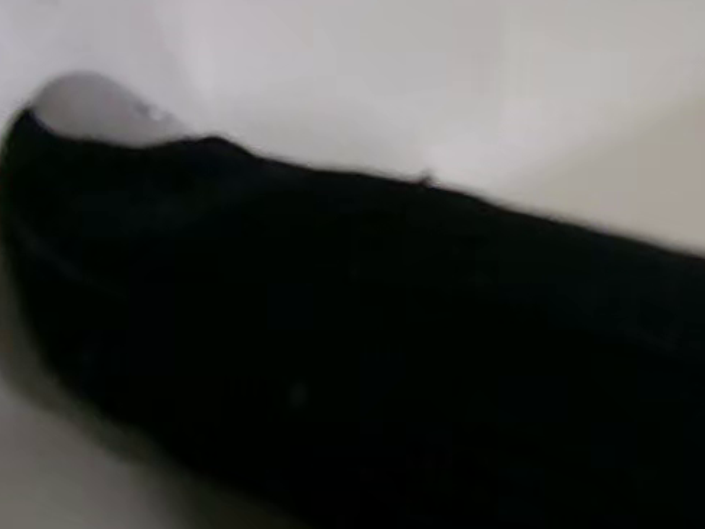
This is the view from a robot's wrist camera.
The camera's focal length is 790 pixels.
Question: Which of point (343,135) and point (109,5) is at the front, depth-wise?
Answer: point (109,5)

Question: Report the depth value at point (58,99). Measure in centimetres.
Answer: about 11.8 cm

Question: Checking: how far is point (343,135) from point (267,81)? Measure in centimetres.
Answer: about 1.8 cm

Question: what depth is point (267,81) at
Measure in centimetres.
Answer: about 13.6 cm

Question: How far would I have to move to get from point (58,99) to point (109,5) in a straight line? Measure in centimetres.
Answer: about 1.7 cm

